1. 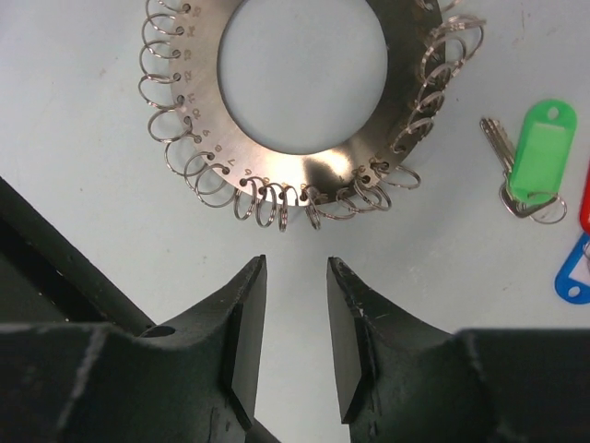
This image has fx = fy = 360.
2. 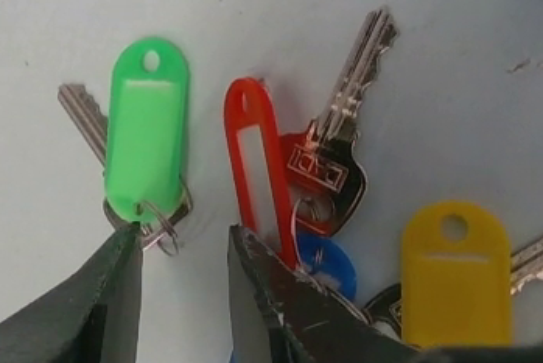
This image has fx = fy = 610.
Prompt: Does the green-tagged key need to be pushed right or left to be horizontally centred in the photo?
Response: right

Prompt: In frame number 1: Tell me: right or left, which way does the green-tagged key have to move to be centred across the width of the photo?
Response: left

